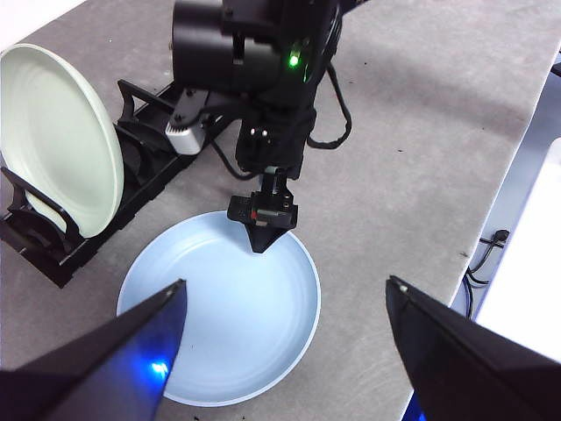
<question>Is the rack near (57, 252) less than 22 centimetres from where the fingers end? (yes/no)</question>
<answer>no</answer>
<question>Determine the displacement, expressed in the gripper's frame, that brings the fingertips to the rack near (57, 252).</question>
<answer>24.7 centimetres left, 12.1 centimetres down, 27.4 centimetres forward</answer>
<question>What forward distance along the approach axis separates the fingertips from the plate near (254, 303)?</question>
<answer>approximately 23.3 centimetres</answer>
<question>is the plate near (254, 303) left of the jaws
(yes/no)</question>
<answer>yes</answer>
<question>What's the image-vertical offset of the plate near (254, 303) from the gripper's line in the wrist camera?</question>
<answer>15.9 centimetres down</answer>
